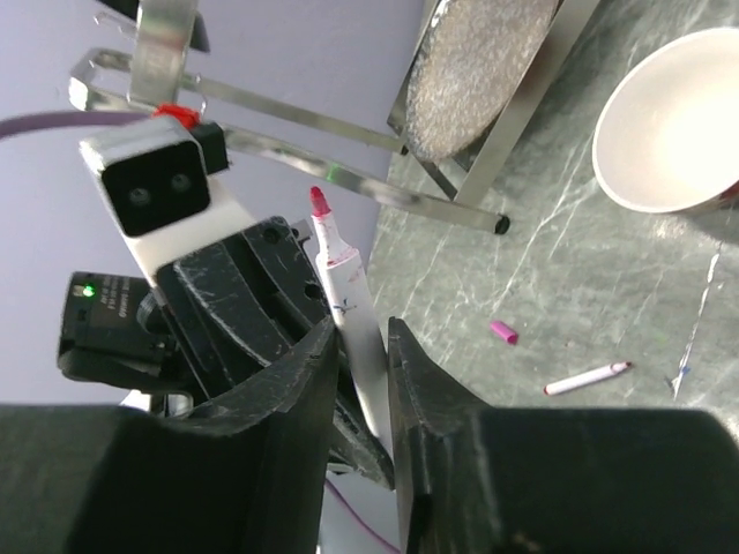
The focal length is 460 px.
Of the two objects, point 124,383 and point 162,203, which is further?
point 124,383

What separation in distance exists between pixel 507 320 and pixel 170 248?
1.181 feet

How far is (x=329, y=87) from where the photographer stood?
2.312 feet

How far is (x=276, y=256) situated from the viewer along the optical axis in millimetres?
200

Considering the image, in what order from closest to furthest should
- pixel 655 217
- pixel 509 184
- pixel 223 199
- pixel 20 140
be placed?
pixel 223 199 < pixel 655 217 < pixel 509 184 < pixel 20 140

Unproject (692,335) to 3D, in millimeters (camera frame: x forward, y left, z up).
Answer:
(320, -224, -44)

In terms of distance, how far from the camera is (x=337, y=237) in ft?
0.400

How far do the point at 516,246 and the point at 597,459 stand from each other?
46.7cm

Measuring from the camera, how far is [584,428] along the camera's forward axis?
3.3 cm

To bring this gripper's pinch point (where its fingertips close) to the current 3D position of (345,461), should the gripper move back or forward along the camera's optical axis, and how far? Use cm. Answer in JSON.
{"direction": "forward", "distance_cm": 2.3}

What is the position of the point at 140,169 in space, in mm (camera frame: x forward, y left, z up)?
(184, 97, 43)

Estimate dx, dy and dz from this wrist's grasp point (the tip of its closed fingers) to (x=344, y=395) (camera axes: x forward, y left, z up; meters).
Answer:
(0.012, 0.006, -0.024)

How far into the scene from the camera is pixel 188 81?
1.764 feet

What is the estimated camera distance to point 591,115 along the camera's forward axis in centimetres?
41.8

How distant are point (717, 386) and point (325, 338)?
0.306 metres

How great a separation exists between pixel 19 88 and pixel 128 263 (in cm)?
24.5

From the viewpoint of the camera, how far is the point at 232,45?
2.078 feet

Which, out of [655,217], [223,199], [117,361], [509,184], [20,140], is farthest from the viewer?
[20,140]

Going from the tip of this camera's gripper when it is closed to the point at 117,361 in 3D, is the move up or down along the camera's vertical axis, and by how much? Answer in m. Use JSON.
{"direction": "down", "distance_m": 0.029}

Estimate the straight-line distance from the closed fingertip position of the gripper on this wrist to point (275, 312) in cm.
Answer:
5.7

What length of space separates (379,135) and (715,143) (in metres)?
0.440

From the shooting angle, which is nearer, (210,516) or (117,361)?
(210,516)

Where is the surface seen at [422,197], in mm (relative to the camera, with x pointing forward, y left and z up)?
(439, -42, 74)

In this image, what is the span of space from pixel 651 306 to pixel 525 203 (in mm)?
170

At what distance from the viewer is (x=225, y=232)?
0.215 metres

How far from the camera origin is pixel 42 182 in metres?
0.574
